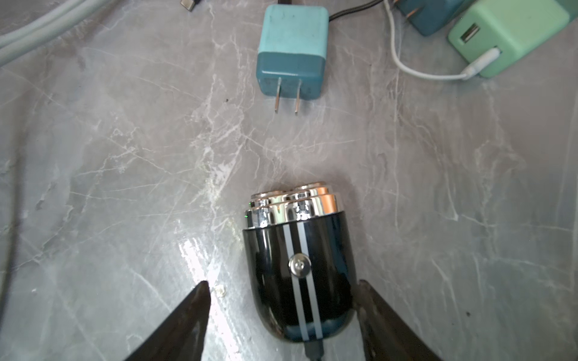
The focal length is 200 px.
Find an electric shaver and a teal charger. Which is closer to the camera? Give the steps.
Electric shaver: pixel (300, 265), depth: about 9.5 cm
Teal charger: pixel (292, 47), depth: about 11.9 cm
Depths: 9.5 < 11.9
Closer: electric shaver
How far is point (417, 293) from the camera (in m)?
0.12
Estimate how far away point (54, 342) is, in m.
0.13
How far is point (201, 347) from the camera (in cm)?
8.5
